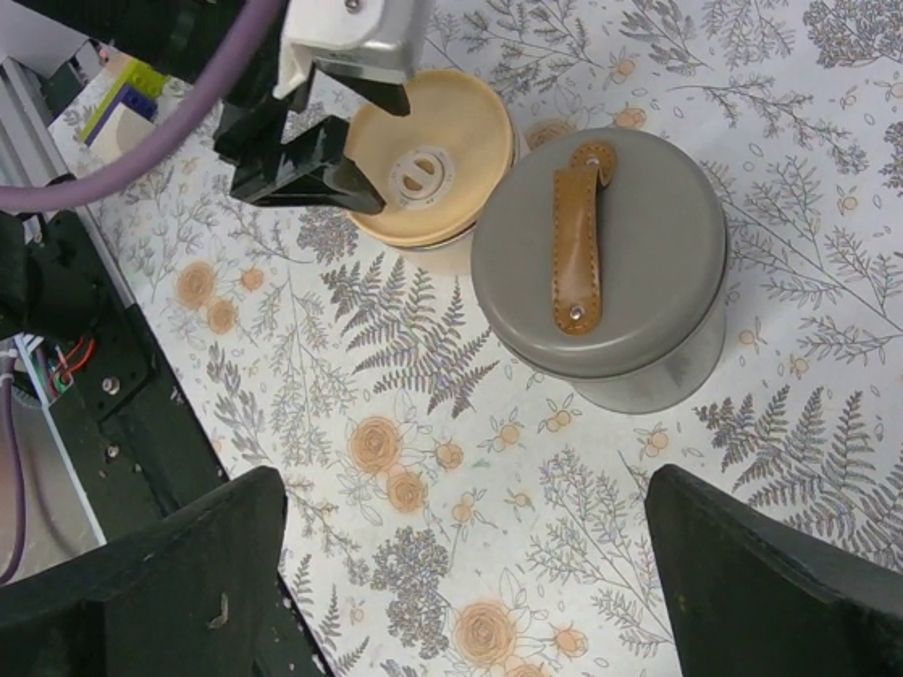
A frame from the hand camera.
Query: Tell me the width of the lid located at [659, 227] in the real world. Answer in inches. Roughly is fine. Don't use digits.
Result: four inches
